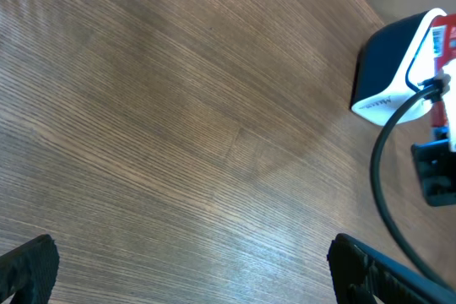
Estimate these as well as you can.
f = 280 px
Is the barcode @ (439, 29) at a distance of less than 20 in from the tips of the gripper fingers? Yep.
